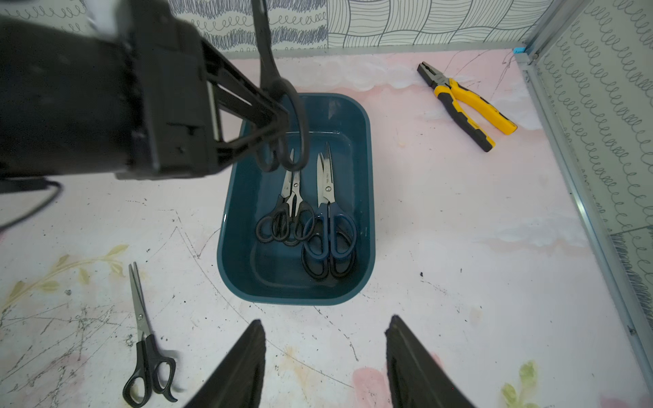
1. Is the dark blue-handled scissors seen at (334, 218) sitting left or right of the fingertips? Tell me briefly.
The dark blue-handled scissors seen at (334, 218)? right.
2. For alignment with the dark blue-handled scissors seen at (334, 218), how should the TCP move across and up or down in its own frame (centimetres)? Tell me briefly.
Go 1.2 cm right and 6.0 cm down.
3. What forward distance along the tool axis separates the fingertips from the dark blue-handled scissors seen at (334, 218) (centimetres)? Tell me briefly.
Roughly 18.4 cm.
